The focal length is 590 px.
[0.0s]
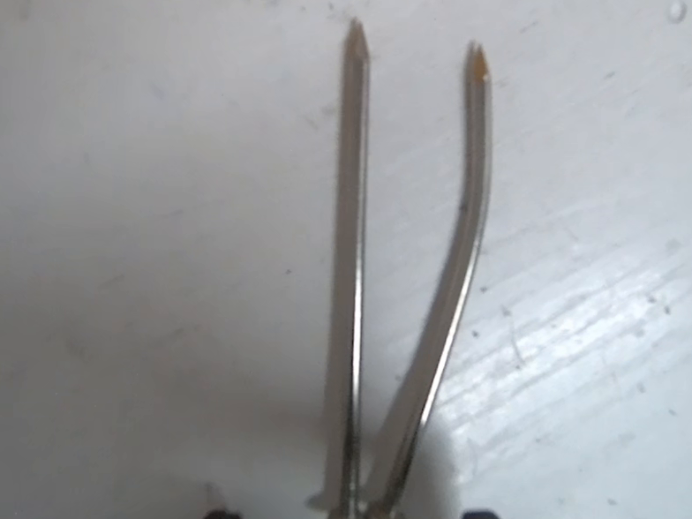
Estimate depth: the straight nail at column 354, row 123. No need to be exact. 4 in
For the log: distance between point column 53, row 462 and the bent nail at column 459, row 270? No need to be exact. 3 in
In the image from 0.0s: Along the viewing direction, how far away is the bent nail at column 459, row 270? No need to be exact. 4 in
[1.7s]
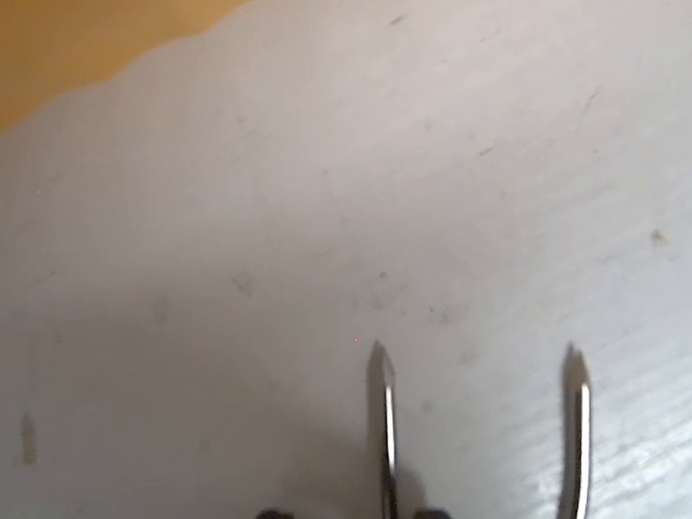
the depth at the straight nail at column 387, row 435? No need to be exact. 4 in
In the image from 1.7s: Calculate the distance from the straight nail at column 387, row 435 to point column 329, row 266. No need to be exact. 1 in
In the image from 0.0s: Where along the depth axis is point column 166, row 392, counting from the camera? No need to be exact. 4 in
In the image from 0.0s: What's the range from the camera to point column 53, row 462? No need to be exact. 4 in
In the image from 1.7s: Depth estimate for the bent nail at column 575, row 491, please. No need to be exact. 4 in
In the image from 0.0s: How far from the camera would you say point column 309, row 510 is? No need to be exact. 4 in
